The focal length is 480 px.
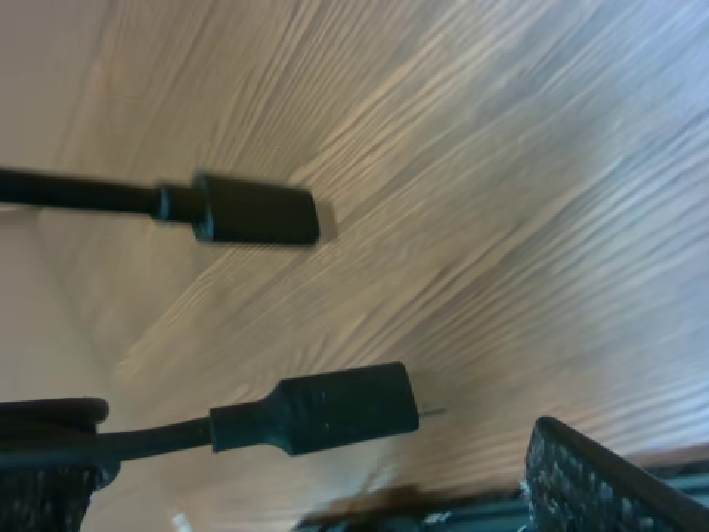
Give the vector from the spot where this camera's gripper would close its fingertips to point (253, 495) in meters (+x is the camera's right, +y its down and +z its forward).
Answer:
(-0.142, 0.301, 0.596)

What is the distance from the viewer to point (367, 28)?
0.408 meters

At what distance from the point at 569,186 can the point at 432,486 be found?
32.2cm

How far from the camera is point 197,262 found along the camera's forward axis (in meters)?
0.630

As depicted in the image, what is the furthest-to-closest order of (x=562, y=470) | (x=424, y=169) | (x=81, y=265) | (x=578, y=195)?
(x=81, y=265)
(x=424, y=169)
(x=578, y=195)
(x=562, y=470)

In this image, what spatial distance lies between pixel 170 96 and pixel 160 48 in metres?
0.058

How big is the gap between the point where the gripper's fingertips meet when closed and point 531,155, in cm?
31.8

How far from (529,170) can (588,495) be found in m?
0.319

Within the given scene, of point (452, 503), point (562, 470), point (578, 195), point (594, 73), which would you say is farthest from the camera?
point (452, 503)

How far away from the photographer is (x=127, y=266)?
744 millimetres

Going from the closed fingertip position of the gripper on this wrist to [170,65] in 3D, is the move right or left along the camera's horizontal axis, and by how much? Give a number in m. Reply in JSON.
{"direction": "left", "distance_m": 0.218}

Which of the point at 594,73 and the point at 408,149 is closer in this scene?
the point at 594,73

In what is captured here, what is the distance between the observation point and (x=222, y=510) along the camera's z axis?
75.5cm

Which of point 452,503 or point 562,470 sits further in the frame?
point 452,503

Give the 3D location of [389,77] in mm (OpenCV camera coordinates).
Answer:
(29, -160, 407)

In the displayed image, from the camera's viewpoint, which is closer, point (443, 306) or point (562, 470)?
point (562, 470)

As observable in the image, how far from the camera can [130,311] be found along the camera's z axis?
77.2cm

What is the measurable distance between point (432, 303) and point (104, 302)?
645mm

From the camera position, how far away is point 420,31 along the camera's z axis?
0.383 metres

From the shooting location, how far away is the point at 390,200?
43.5 centimetres

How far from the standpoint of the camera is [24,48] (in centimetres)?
63.2

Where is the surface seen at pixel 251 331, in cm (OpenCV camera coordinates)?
(-13.0, 8.3, 59.7)

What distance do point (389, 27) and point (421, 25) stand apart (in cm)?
3.0

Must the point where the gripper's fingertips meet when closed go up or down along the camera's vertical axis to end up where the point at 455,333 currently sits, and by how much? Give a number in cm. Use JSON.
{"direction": "down", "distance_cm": 2.5}

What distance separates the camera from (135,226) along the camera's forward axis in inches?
27.68

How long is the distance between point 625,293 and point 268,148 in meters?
0.356

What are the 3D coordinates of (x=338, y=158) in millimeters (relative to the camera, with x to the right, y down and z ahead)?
(-15, -102, 456)
